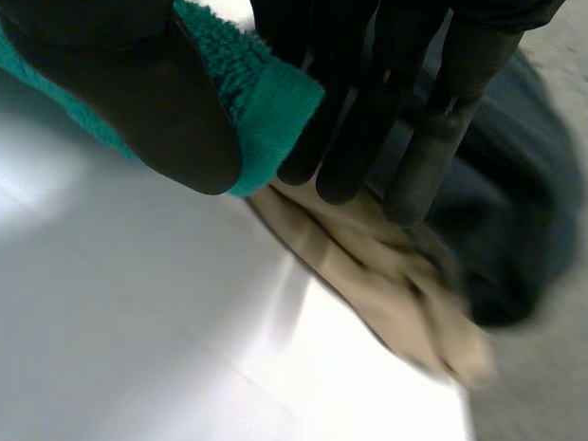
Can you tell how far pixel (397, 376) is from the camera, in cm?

21.7 cm

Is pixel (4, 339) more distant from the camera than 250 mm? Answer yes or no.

no

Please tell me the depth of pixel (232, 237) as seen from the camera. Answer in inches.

7.5 in

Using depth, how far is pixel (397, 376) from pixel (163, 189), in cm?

16.6 cm

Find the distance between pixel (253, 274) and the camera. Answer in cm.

18.6 cm

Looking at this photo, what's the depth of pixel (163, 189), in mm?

174 mm

